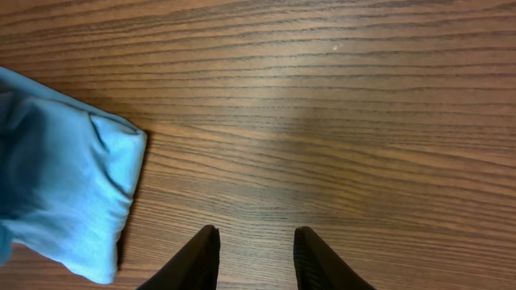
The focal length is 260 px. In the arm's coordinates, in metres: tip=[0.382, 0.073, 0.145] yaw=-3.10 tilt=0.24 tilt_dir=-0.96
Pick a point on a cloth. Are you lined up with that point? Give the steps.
Cloth: at (72, 147)
Where the gripper would land: (278, 145)
Offset right in the image ~ -0.197 m
Offset up in the image ~ -0.006 m
Image right, in the arm's axes = (cos(yaw), sin(yaw)) = (cos(-3.10), sin(-3.10)) = (-0.999, -0.042)
Image up, in the arm's axes = (-sin(yaw), cos(yaw)) = (0.042, -0.999)
Move = offset right * image right + offset up * image up = -0.197 * (-0.999, -0.042) + (-0.006) * (0.042, -0.999) = (0.197, 0.014) m
New position = tip + move = (0.382, 0.073) + (0.197, 0.014) = (0.579, 0.087) m
Distance to move = sqrt(0.197**2 + 0.014**2) = 0.197 m
Lined up (within 0.02 m)? 0.197 >= 0.02, so no
